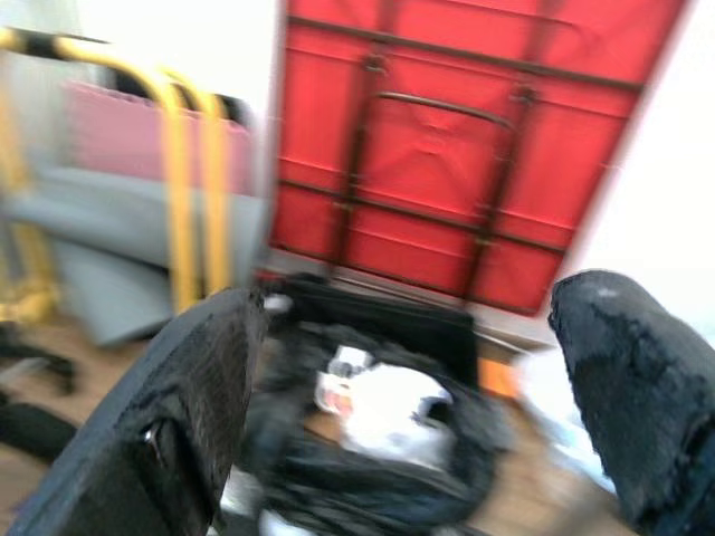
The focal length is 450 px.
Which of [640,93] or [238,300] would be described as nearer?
[238,300]

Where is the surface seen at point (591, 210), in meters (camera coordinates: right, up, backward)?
(0.591, 0.131, -1.146)

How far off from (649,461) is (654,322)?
0.02 m

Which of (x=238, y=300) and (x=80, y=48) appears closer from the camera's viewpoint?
(x=238, y=300)

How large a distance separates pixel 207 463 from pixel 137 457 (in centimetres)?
1.3

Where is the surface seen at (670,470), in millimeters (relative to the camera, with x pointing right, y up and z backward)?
(45, -30, -66)

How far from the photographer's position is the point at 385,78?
110.7 centimetres

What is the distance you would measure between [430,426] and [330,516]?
25.6 cm

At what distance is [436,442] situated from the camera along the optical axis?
88.5 cm

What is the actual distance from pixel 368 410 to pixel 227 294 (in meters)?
0.92

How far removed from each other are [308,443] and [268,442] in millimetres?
78

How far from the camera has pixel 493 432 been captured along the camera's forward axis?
902mm

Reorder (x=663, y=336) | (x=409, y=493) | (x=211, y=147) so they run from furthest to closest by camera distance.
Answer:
(x=211, y=147) > (x=409, y=493) > (x=663, y=336)

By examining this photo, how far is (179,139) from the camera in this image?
991mm

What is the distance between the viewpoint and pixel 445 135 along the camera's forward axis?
3.736 ft

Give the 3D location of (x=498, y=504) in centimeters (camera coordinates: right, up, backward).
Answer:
(31.6, -54.2, -101.3)

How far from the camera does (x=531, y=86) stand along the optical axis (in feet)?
3.42

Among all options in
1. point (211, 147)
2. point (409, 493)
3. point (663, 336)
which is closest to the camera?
point (663, 336)

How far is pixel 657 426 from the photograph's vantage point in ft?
0.22

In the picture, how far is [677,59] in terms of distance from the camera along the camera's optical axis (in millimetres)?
1004

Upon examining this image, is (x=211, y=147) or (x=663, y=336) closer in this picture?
(x=663, y=336)

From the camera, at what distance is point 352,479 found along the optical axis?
0.85 meters

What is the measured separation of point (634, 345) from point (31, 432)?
100.0cm
